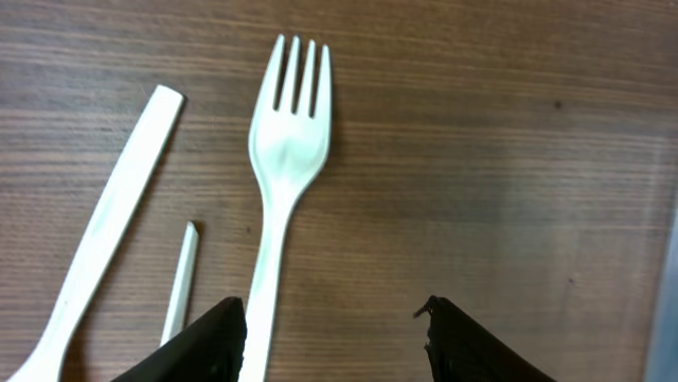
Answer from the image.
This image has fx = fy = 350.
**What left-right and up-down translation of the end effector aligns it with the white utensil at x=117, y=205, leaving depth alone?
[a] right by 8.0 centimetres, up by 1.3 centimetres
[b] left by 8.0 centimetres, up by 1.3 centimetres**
[b]

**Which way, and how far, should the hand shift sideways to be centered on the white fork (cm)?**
left by 1.8 centimetres

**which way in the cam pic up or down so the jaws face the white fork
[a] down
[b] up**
[b]

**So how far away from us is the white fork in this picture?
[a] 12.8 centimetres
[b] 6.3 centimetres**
[a]

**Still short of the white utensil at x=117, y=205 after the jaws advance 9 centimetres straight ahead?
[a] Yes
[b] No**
[b]

